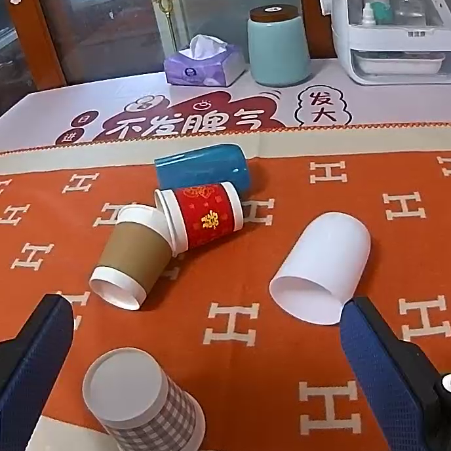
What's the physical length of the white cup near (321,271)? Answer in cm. 10
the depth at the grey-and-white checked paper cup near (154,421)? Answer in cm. 22
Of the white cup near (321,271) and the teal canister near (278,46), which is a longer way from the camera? teal canister
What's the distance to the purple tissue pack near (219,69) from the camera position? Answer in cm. 74
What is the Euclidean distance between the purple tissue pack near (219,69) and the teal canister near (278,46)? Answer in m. 0.13
